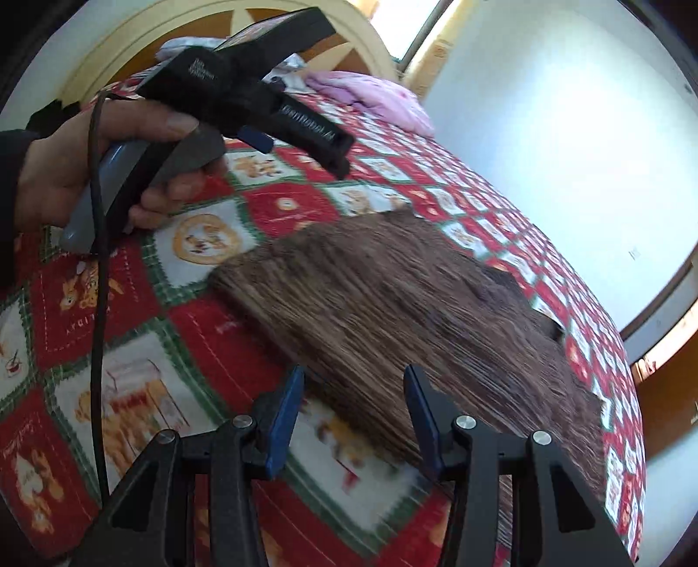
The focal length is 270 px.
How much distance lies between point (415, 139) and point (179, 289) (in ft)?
3.40

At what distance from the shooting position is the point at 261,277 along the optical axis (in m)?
0.15

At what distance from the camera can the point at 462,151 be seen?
69.69 inches

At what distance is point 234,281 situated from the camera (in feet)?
0.47

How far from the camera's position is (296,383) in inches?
4.01

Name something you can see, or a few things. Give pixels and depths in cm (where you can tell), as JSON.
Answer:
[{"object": "brown knit garment", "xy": [393, 297], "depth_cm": 18.5}, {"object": "black cable", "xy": [98, 305]}]

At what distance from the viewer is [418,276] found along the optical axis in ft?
0.68

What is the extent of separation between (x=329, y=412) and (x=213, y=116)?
6.15 inches

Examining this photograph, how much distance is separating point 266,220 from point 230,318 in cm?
9.5

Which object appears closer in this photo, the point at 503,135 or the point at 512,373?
the point at 512,373

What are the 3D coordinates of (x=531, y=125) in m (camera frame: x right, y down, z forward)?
(1.340, -1.293, 1.339)

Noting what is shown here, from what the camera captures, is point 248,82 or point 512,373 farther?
point 512,373

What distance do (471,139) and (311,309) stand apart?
2.20 m

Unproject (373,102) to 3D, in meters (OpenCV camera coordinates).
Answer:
(0.088, -0.786, 0.857)

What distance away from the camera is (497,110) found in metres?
1.44

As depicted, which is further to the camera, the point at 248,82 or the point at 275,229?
the point at 275,229

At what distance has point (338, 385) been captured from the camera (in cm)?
12.8

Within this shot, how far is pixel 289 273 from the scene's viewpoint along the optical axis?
0.543 ft
